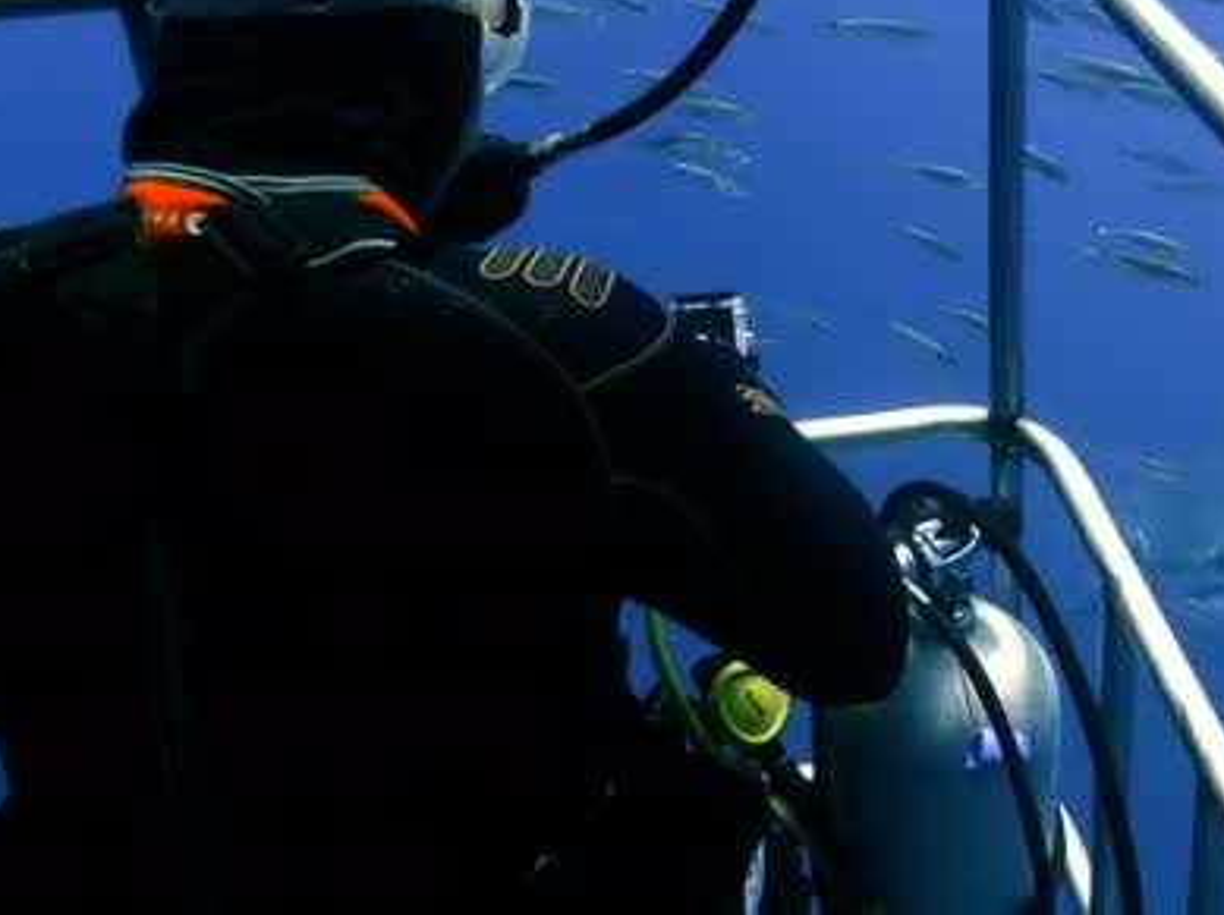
The camera sees the orange strap at 193,199 at a depth of 5 feet.
